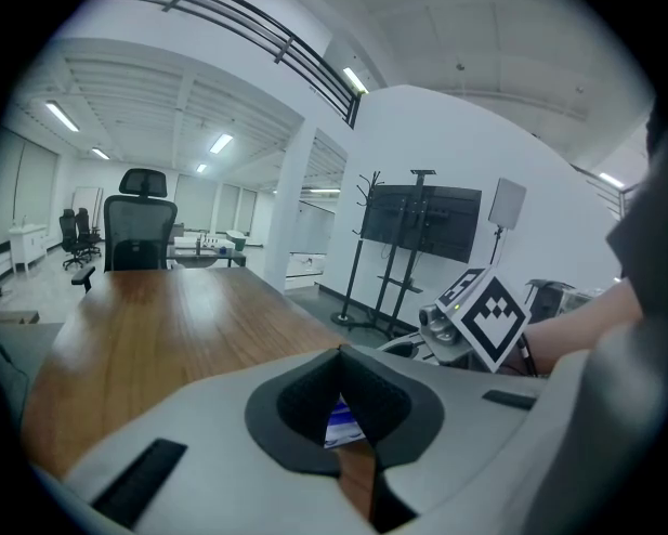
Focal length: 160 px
How far is the spot at pixel x=309, y=221 located from the spot at pixel x=354, y=171? Measure in meters. Just the number.
1.11
How far is the spot at pixel x=295, y=204 located from the spot at pixel x=431, y=268? Measure in meters. Just the number.
1.75
How far is the spot at pixel x=232, y=145 located from the spot at pixel x=287, y=183? Measure in meters. Just the number.
2.40
